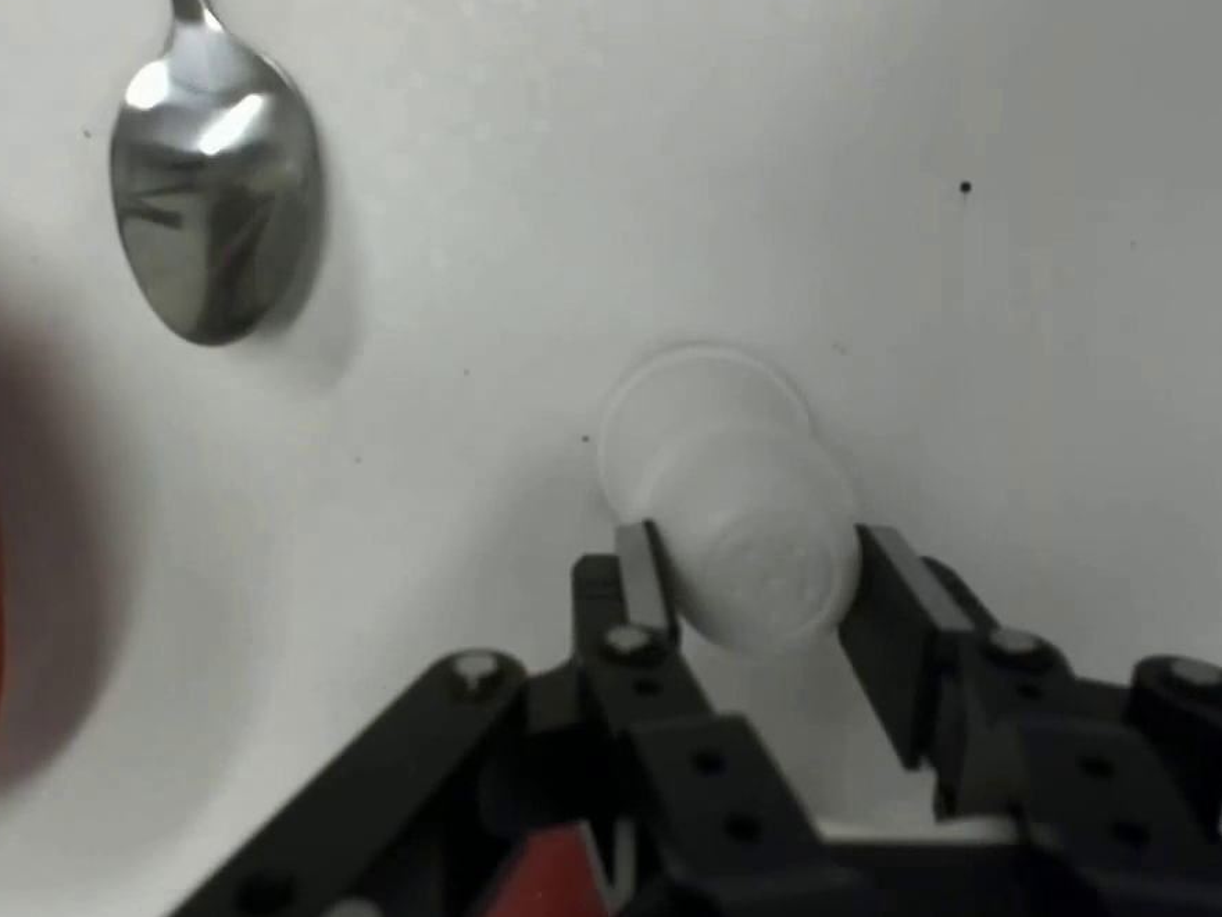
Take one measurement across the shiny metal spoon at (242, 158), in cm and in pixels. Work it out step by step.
Actual size ~ 4.0 cm
Edge pixels: (112, 165), (317, 154)
Size in the image = sqrt((317 - 112)**2 + (165 - 154)**2) = 205 px
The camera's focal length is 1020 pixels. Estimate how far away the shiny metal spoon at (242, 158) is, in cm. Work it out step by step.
Depth = focal length * actual size / size in the image = 1020 * 4.0 / 205 = 19.9 cm
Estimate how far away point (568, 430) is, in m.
0.217
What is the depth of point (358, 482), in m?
0.221
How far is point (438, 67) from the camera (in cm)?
20.1
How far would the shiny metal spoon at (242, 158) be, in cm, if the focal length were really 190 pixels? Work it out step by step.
Depth = focal length * actual size / size in the image = 190 * 4.0 / 205 = 3.7 cm
